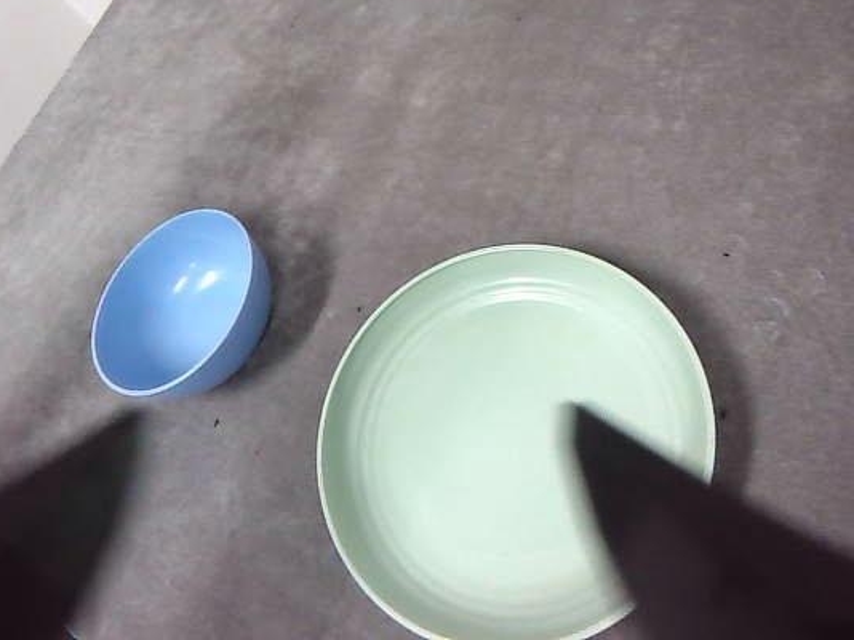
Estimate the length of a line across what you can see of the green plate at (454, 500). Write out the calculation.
True size: about 19.2 cm
Edge pixels: (319, 442), (714, 442)
Size in pixels = 714 - 319 = 395 px
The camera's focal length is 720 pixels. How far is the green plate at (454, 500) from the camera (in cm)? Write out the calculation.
Depth = focal length * true size / size in pixels = 720 * 19.2 / 395 = 35.0 cm
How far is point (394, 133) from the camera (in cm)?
52.4
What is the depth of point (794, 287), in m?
0.340
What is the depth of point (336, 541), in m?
0.363
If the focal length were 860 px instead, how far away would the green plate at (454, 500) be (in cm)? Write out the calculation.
Depth = focal length * true size / size in pixels = 860 * 19.2 / 395 = 41.8 cm
